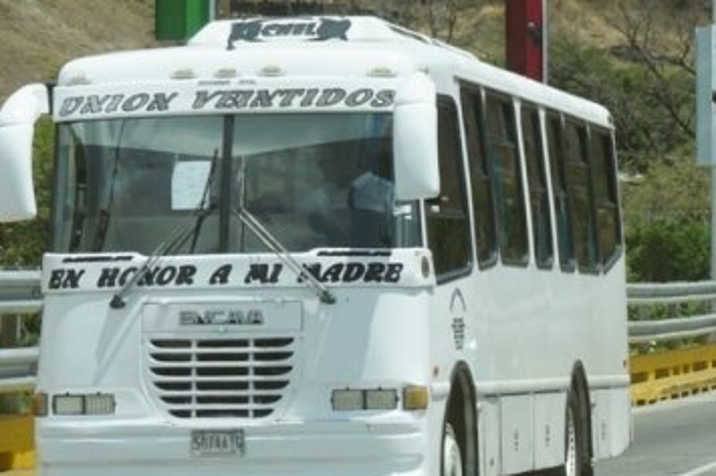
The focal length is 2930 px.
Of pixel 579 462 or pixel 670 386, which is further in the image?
pixel 670 386

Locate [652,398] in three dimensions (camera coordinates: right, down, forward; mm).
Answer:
(3704, 2017, 36806)

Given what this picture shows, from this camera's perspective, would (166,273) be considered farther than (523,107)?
No

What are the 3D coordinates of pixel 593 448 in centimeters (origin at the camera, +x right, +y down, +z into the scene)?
(161, 144, 1999)

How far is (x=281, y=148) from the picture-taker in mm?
15532

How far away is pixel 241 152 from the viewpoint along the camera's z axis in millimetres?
15535

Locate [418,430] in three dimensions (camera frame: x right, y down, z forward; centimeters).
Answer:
(31, 99, 1508)

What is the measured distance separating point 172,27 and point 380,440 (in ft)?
36.1

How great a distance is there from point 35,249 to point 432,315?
50654mm

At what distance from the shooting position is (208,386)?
49.7ft

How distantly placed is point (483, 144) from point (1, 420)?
4.33 metres

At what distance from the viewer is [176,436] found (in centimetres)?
1506

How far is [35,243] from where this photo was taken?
66.1 m

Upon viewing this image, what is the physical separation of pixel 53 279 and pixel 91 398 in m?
0.72

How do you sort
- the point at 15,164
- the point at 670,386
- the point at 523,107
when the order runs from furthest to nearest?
the point at 670,386
the point at 523,107
the point at 15,164

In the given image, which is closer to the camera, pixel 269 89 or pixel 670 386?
pixel 269 89

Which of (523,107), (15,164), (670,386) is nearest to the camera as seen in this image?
(15,164)

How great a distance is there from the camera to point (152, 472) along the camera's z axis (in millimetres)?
15093

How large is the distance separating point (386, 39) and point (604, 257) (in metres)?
4.83

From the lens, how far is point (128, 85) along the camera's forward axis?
15.9 metres

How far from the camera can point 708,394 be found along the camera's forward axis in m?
39.1

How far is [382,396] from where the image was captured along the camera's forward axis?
1507 centimetres

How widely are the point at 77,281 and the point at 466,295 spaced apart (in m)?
2.23
